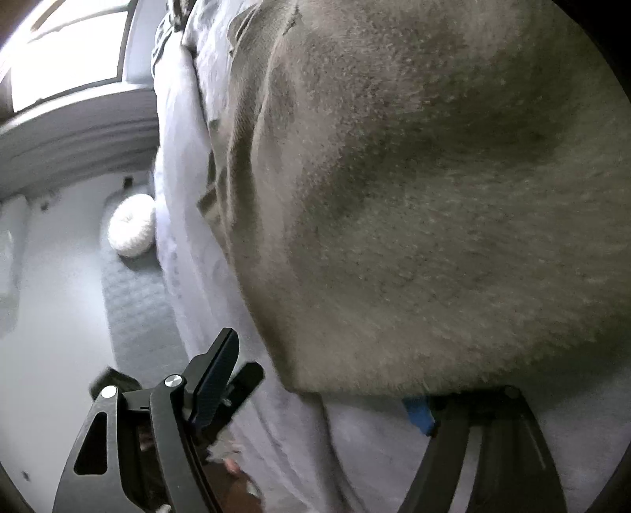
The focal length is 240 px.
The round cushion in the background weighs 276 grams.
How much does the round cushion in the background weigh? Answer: 276 grams
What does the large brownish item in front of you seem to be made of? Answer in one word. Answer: Fabric
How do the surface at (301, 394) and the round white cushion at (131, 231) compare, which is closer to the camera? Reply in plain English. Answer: When the surface at (301, 394) and the round white cushion at (131, 231) are compared by distance to the camera, the closer is the surface at (301, 394).
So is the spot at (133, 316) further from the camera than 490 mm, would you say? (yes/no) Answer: yes
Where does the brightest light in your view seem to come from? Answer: It comes from the window at the upper left, which looks washed out.
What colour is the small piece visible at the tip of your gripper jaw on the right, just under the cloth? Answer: Blue
